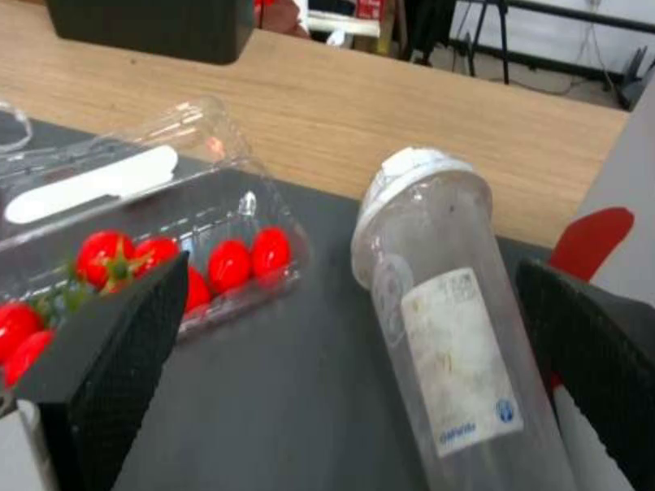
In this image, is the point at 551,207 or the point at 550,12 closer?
the point at 551,207

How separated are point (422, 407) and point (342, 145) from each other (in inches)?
9.68

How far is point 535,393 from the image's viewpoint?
17.3 cm

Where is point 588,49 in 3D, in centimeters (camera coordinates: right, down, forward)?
(159.3, -89.6, 243.0)

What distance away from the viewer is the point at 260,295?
256 mm

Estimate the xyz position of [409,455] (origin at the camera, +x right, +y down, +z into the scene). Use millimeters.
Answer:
(45, 87, 217)

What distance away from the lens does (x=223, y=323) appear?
0.837 ft

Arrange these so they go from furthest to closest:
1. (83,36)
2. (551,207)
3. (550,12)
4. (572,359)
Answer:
(550,12), (83,36), (551,207), (572,359)

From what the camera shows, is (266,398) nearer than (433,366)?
No

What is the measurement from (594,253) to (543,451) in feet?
0.309

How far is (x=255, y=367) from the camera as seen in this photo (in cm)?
23.9

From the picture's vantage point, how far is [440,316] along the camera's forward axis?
0.188m

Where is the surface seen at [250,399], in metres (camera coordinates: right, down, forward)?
(-0.045, 0.067, 0.227)

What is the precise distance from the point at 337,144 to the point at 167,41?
233mm

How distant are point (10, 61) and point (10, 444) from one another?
50.9cm

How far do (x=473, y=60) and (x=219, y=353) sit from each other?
2.492m

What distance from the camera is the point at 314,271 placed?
0.945 ft

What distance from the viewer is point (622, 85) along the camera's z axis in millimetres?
2416

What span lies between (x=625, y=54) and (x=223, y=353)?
9.834 ft

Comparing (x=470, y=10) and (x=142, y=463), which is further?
(x=470, y=10)

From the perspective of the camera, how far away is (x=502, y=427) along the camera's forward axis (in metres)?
0.162

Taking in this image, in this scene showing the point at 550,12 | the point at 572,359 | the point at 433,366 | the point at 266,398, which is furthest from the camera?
the point at 550,12

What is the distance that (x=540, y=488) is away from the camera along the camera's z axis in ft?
0.511
